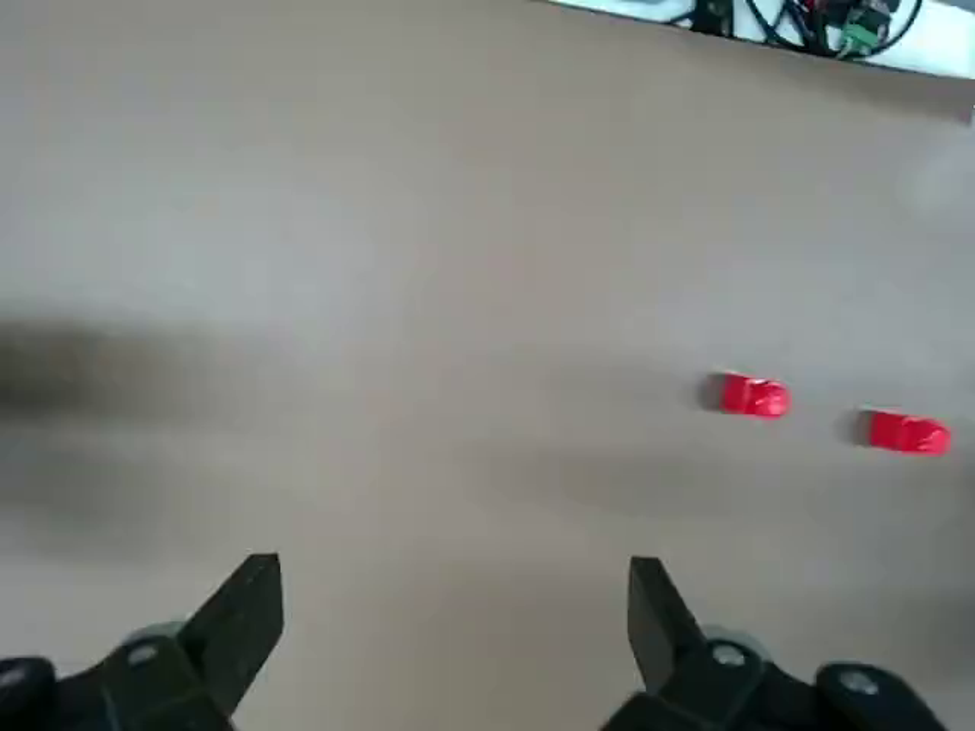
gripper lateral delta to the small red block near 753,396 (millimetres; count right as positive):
224
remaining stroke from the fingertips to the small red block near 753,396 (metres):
0.35
